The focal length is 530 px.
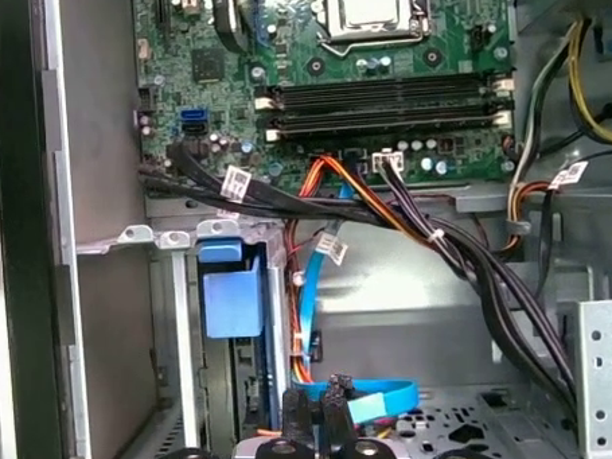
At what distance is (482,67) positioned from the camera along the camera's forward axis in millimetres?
341

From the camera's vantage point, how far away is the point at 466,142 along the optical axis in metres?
0.345

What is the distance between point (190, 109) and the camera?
0.342 metres

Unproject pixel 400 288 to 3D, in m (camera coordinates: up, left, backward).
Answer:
(-0.040, -0.064, -0.371)

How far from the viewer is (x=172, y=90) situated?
0.348 m

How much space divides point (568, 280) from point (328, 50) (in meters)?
0.212

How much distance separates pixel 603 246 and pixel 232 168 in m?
0.181

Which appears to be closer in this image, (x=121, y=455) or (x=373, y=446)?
(x=373, y=446)

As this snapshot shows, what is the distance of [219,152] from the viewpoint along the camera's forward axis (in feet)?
1.140

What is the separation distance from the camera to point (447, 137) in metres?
0.338

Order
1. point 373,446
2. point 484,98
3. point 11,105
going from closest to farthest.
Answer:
point 373,446 → point 11,105 → point 484,98

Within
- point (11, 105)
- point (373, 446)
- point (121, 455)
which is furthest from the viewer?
point (121, 455)

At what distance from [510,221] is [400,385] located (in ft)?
0.516

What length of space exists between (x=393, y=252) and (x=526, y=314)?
109mm

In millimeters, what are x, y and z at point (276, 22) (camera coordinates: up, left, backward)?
(137, 20, -344)

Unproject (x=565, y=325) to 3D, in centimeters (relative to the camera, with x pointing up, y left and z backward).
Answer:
(-5.5, -15.1, -31.8)

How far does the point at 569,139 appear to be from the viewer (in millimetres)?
348

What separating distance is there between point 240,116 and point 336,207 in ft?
0.331

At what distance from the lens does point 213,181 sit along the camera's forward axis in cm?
28.7

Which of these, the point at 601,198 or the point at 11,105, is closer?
the point at 11,105

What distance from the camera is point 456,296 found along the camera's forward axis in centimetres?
37.0

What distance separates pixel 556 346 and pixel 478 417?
0.371 ft

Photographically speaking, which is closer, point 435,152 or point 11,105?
point 11,105
